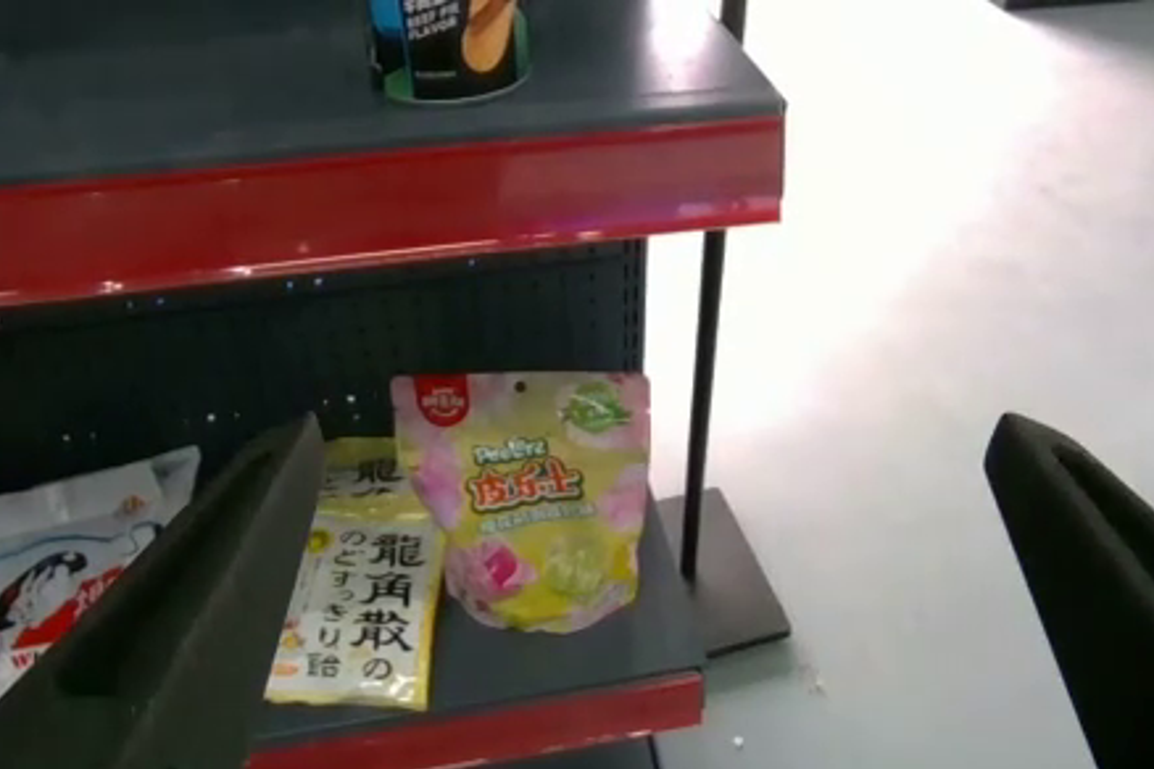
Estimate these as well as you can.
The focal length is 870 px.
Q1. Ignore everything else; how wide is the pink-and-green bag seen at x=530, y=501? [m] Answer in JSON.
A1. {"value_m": 0.158}

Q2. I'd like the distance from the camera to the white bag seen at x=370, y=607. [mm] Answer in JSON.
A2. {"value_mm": 655}

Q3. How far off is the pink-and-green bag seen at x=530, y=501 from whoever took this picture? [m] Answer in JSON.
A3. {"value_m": 0.600}

